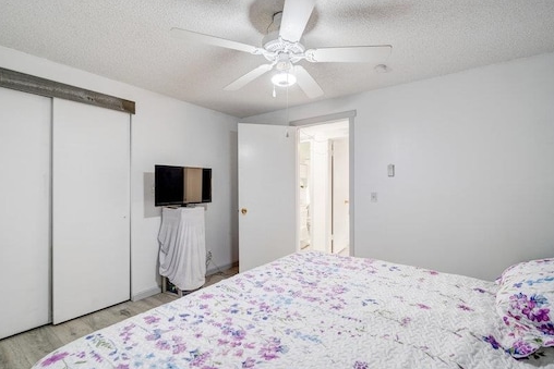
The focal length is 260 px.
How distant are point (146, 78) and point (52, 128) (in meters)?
0.90

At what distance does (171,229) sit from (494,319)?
2.85m

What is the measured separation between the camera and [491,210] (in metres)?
2.20

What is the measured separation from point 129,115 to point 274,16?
203 centimetres

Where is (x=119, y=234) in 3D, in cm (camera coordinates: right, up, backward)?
(-160, -52, -279)

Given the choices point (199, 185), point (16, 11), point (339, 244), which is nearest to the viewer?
point (16, 11)

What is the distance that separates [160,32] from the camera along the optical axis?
6.00 ft

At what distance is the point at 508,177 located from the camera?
212 centimetres

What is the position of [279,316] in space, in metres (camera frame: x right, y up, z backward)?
(0.02, -0.65, -1.28)

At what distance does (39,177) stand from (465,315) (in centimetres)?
316

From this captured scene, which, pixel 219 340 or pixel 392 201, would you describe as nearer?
pixel 219 340

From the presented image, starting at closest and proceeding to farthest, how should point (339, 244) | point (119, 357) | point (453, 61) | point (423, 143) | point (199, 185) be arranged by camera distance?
point (119, 357) → point (453, 61) → point (423, 143) → point (199, 185) → point (339, 244)

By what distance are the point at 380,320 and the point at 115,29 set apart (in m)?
2.39

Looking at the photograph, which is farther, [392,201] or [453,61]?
[392,201]

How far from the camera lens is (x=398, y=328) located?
114 cm

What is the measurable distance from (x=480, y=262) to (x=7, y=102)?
4.14 metres

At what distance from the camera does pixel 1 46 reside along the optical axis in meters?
2.11

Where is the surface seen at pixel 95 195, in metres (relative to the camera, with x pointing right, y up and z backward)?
(-1.72, -0.11, -2.61)

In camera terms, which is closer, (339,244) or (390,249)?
(390,249)

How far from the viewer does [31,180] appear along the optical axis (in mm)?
2266

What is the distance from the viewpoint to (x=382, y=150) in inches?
111

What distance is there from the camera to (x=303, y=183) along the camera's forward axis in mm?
4736

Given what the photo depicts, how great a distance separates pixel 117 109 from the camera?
8.87 feet
